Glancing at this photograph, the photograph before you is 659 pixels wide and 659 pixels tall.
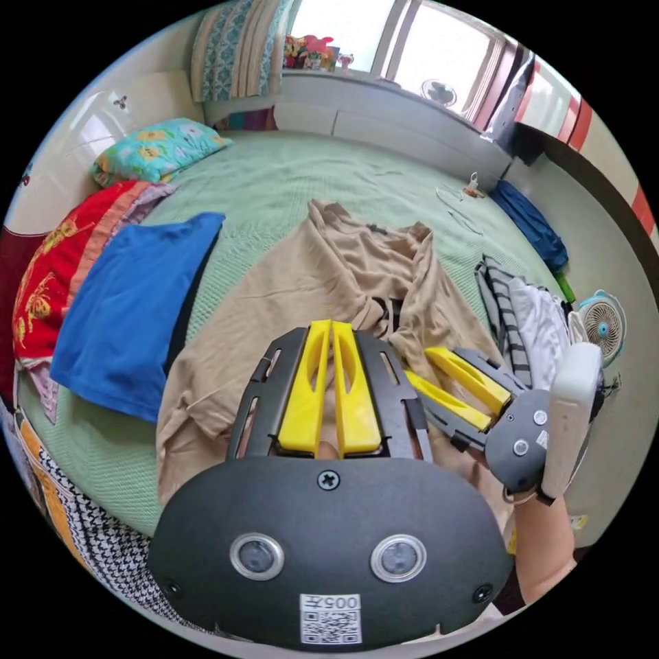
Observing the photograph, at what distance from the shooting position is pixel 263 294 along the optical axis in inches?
9.64

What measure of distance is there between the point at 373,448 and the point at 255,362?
0.613 feet

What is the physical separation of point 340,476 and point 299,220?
416 millimetres

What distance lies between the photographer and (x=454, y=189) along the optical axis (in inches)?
31.50

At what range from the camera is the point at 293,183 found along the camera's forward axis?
44.5 centimetres

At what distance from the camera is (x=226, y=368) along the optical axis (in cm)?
20.4

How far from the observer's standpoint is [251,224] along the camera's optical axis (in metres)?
0.335

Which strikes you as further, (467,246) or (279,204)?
(467,246)

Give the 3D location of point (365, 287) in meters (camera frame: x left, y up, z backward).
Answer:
(-0.052, 0.072, -0.292)

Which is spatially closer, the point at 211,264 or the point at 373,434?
the point at 373,434

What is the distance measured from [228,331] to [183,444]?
0.158 m

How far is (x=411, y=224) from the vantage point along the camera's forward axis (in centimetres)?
43.5

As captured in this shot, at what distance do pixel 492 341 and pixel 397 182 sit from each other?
0.714 meters

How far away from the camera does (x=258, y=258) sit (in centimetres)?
29.2

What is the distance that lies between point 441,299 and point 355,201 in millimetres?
339

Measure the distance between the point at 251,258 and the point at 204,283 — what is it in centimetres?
8.7

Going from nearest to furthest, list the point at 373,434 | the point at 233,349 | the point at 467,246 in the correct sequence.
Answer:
the point at 373,434 < the point at 233,349 < the point at 467,246

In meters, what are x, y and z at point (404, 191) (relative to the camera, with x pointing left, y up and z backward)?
(-0.271, 0.529, -0.573)

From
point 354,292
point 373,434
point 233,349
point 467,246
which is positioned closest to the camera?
point 373,434

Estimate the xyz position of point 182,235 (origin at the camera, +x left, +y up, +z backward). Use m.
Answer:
(0.272, 0.179, -0.261)

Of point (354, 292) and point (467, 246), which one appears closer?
point (354, 292)

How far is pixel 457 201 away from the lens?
683mm

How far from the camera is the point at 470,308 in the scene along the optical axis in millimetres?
314
